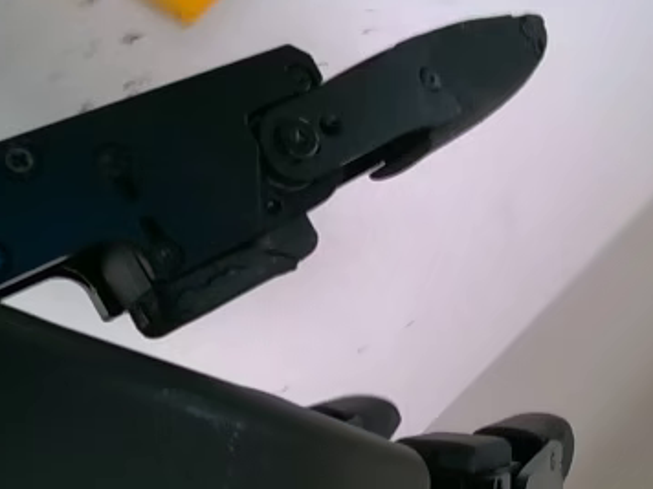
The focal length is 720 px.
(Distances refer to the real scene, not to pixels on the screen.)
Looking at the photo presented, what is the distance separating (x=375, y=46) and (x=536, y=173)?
0.713 ft

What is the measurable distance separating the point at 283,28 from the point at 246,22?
0.060 ft

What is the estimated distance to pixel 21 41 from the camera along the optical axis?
23.9cm

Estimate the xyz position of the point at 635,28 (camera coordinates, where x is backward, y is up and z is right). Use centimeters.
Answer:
(-48.9, 14.9, 21.3)

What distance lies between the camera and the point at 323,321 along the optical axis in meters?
0.45

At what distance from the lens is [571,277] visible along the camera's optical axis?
0.68 meters

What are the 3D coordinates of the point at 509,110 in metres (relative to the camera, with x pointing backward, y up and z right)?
(-0.444, 0.083, 0.113)

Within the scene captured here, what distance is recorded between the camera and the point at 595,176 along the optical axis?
1.907 ft

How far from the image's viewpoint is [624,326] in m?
0.73

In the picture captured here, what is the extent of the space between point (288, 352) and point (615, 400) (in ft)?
1.45

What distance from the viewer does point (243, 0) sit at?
28.3cm

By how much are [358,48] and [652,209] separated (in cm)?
48.3

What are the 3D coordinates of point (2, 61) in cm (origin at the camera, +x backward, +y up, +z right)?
(-23.9, 5.8, -10.3)

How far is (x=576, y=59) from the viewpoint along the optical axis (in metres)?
0.46

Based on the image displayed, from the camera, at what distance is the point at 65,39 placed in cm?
24.8

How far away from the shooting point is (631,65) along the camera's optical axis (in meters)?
0.51
